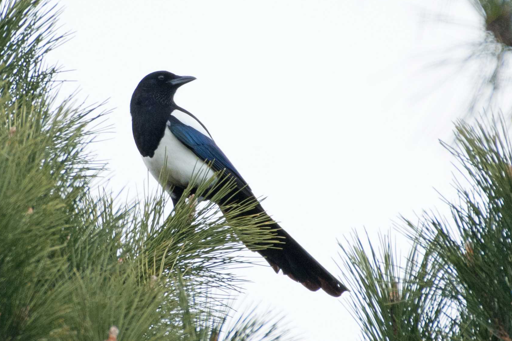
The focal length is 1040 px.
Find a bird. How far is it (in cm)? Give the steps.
Location: (201, 163)
Opposite edges: (134, 91), (331, 294)
Span in pixels = √((331 − 134)² + (294 − 91)²) = 283 px
Actual span ≈ 40.0 cm
Distance from the camera = focal length × actual span / span in pixels = 1040 × 40.0 / 283 = 147.0 cm
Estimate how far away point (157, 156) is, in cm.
145.5
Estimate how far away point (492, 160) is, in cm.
89.9
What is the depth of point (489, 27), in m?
1.123
